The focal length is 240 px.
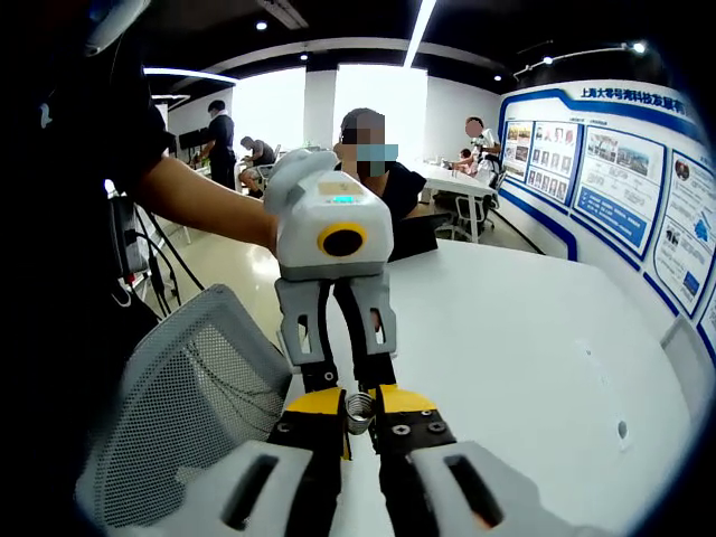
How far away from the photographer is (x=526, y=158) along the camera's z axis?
2664 mm

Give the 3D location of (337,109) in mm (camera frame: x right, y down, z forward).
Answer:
(-454, -3059, 3501)

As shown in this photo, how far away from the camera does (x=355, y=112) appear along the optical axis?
0.628 meters

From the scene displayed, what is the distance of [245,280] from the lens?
180.0 cm

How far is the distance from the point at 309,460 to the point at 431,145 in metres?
4.601

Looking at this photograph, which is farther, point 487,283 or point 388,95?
point 388,95

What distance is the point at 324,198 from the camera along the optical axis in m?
0.123

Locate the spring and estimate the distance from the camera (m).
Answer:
(358, 413), 0.106 m

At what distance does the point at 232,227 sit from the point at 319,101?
15.082ft

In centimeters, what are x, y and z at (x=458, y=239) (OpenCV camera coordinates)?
(111.0, -42.9, 255.9)

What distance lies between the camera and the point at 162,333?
0.550 ft

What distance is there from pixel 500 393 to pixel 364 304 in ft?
0.927

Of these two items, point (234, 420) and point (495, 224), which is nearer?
point (234, 420)

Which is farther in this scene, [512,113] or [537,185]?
[512,113]

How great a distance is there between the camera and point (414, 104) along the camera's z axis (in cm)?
335.4

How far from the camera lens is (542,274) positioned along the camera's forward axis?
0.582 meters

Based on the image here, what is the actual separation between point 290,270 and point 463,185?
2120mm

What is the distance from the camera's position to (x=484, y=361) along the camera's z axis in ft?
1.089
